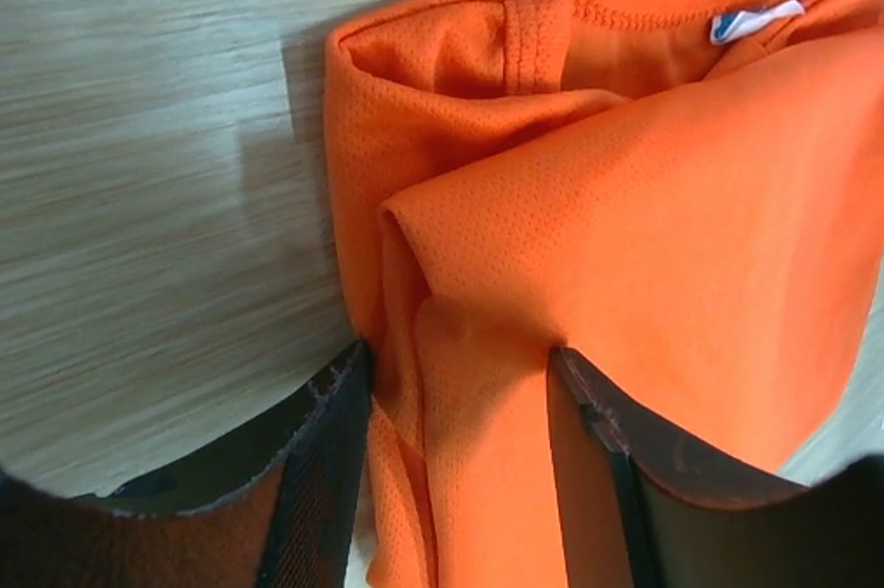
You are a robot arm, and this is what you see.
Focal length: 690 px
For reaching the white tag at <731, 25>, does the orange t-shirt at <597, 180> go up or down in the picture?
Up
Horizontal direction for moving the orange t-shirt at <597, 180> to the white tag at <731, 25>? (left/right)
Right
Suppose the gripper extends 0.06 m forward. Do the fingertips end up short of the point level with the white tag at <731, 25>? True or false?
True
